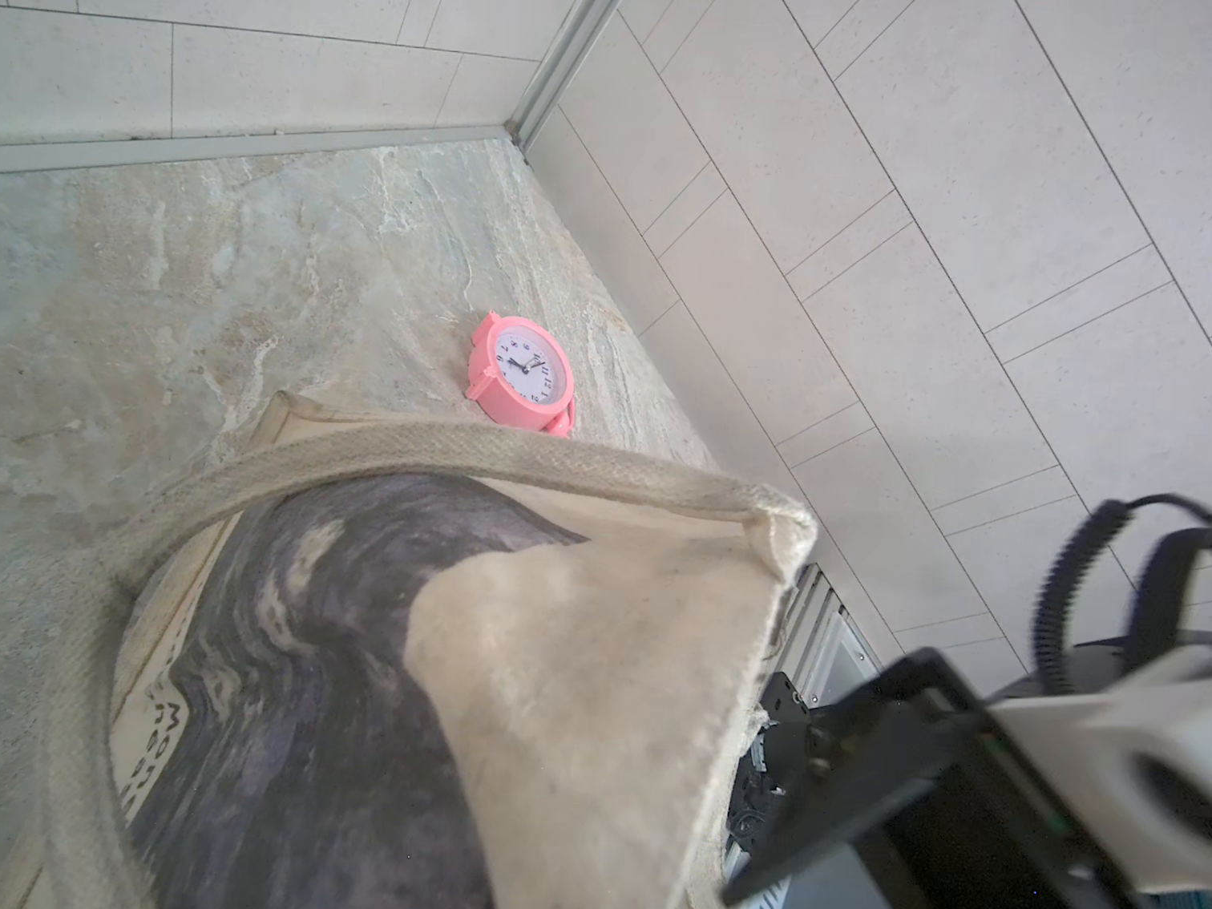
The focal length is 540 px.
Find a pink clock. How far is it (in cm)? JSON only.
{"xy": [517, 369], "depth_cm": 54.1}
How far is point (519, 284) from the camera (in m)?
0.619
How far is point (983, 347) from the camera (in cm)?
56.8
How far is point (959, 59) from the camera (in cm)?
49.0
